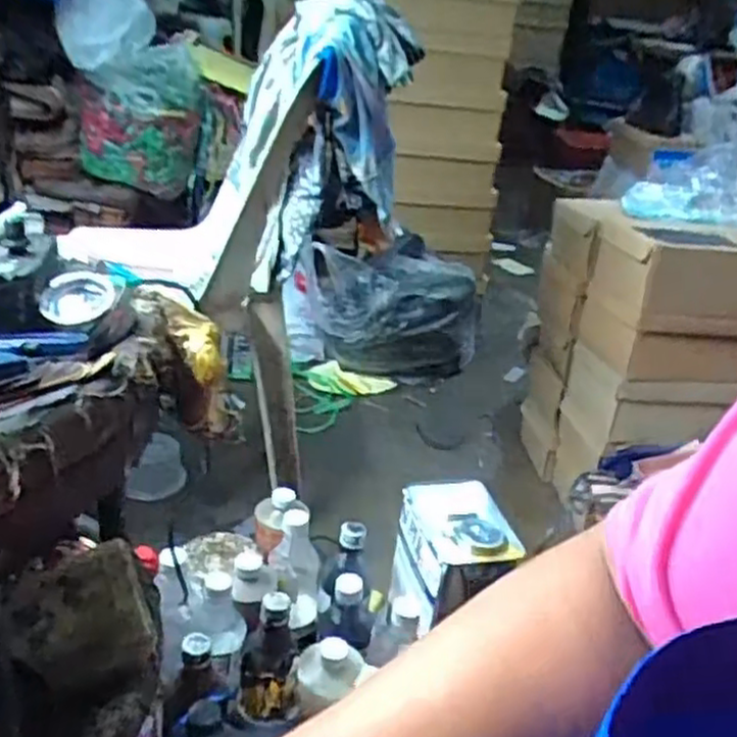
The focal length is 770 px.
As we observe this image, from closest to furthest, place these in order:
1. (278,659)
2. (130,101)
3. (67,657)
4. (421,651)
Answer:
1. (421,651)
2. (67,657)
3. (278,659)
4. (130,101)

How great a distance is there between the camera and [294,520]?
3.132 feet

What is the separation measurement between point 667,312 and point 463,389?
0.703 m

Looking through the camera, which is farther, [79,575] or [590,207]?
[590,207]

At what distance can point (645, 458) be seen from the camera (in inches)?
46.19

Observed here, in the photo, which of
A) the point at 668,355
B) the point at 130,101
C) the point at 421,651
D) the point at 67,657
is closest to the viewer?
the point at 421,651

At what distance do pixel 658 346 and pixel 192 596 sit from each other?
0.730 meters

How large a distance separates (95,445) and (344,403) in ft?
3.844

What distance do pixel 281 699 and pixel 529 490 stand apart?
85.1cm

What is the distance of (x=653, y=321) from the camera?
3.598 ft

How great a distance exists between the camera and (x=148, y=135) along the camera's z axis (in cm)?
170.6

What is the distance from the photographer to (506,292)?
6.924 feet

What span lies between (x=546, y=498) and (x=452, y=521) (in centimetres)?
65.2

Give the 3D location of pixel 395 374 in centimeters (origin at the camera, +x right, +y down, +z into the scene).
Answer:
(6.1, 1.3, 171.2)

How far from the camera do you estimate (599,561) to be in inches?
12.32

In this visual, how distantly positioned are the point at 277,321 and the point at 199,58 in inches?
37.63

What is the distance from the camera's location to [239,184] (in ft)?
3.873

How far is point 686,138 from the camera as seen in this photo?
225.1 cm

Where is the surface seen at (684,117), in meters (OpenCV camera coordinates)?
(0.922, -0.731, 2.233)

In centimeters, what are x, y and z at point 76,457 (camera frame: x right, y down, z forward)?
(-16.0, 4.9, 41.9)

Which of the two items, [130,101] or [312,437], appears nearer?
[312,437]

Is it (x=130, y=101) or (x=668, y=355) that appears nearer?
(x=668, y=355)

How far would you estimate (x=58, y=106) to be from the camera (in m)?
1.690
